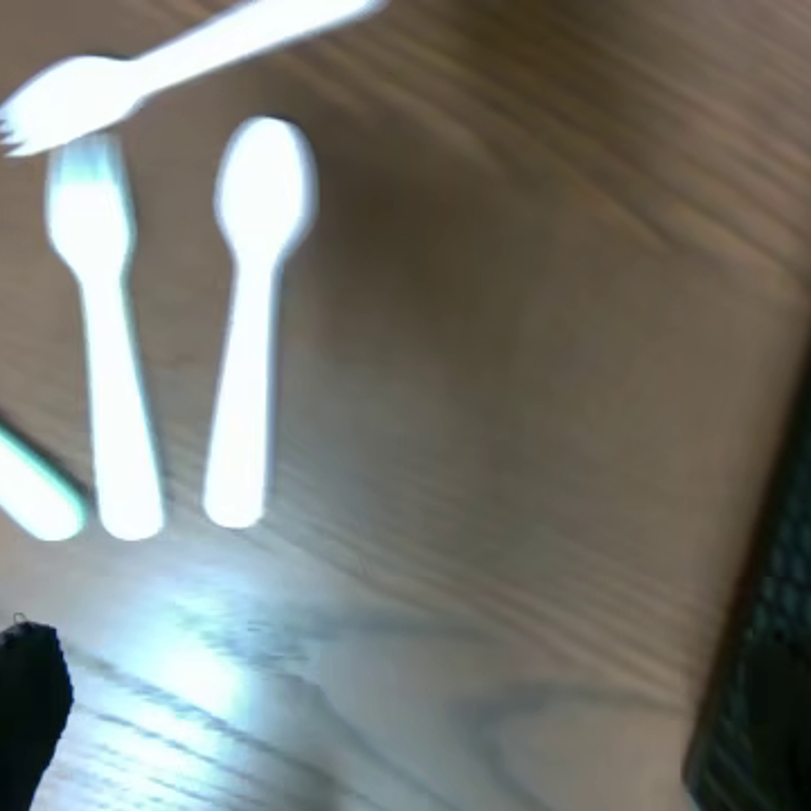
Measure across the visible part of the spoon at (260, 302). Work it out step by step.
Actual size ≈ 16.4 cm
Endpoints: (252, 524), (267, 119)
Size in pixels = √((267 − 252)² + (524 − 119)²) = 405 px
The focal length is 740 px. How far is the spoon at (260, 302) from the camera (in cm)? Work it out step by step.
Distance = focal length × actual size ÷ size in pixels = 740 × 16.4 ÷ 405 = 30.0 cm
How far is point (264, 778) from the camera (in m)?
0.304
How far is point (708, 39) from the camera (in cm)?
31.2
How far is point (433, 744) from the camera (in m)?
0.310
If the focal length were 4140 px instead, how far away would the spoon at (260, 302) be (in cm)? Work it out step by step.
Distance = focal length × actual size ÷ size in pixels = 4140 × 16.4 ÷ 405 = 167.6 cm
